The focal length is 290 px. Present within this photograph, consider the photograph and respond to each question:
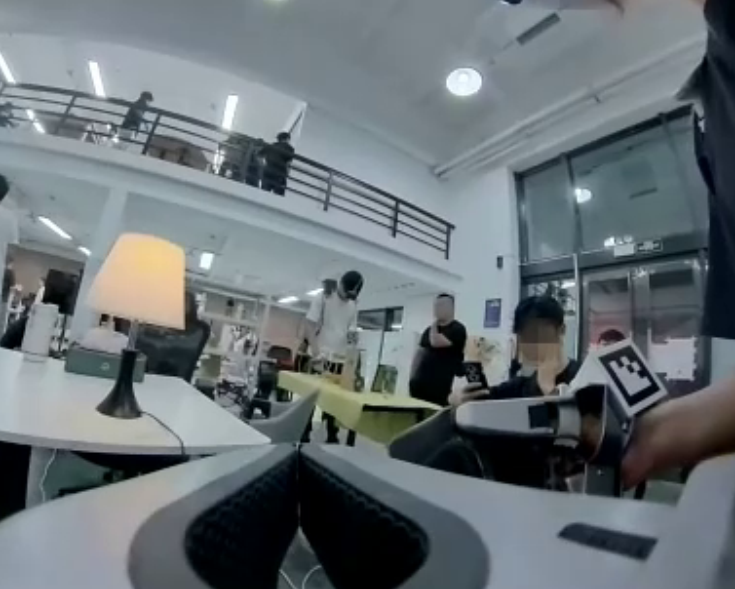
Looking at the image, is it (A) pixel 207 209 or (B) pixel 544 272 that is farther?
(B) pixel 544 272

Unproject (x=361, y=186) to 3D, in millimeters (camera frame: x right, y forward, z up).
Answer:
(-53, 4612, 1729)

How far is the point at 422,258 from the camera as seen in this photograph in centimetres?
484.0

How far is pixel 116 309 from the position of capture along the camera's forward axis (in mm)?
380

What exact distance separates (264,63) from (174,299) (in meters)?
5.00

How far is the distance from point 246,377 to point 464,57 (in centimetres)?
547.5

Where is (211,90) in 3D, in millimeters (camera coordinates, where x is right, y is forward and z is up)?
(-2421, 3911, 3498)

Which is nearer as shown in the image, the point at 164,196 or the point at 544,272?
the point at 164,196

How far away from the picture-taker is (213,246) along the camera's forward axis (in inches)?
169.27

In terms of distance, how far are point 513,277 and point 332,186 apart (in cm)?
308.6

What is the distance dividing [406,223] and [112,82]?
568.2 cm

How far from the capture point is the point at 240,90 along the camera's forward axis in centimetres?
402.3

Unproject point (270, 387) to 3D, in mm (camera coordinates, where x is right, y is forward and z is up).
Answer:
(-1184, 3420, -1169)

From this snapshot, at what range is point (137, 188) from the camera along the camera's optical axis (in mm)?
2612

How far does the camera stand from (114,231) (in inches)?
94.64

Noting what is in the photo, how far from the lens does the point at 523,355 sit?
112.8 centimetres

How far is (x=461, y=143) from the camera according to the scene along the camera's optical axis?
5.33 meters

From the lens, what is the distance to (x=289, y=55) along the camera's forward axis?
369.6 cm

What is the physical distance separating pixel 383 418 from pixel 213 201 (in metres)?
3.05

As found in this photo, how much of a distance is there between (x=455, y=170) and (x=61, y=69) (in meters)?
7.28

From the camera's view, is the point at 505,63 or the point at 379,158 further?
the point at 379,158
